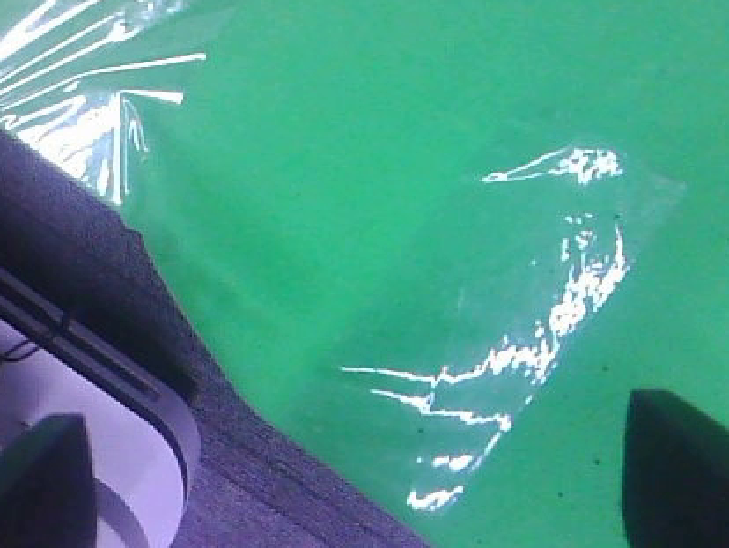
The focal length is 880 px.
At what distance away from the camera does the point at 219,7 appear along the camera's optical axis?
26.9 cm

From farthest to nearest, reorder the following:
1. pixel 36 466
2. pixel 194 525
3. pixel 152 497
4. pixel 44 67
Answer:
pixel 194 525
pixel 152 497
pixel 44 67
pixel 36 466

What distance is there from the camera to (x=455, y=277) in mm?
279

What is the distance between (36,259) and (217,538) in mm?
403

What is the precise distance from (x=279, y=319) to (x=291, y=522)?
84.3 cm

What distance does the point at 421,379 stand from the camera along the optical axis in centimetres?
28.1

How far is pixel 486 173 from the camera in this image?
10.93 inches

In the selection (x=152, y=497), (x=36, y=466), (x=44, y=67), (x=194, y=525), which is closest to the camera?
(x=36, y=466)

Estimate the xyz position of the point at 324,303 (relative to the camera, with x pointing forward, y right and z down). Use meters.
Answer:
(0.277, -0.012, 0.009)

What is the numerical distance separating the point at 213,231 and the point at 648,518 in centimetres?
18.3

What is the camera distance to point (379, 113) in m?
0.274

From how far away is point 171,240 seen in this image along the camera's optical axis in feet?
0.889

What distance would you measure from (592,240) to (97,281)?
897 millimetres

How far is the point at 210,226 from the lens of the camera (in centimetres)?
27.2

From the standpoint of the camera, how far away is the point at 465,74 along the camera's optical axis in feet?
0.902

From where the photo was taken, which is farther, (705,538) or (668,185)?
(668,185)

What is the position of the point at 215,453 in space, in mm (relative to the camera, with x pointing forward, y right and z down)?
(1059, -178, 214)

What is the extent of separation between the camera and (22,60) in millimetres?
264

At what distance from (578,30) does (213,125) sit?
0.118 meters

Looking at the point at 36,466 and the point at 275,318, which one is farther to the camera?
the point at 275,318

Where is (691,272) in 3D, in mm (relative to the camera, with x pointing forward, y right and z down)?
(283, 103, -1)

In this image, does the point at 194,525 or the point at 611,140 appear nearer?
the point at 611,140

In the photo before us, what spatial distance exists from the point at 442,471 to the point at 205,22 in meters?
0.159
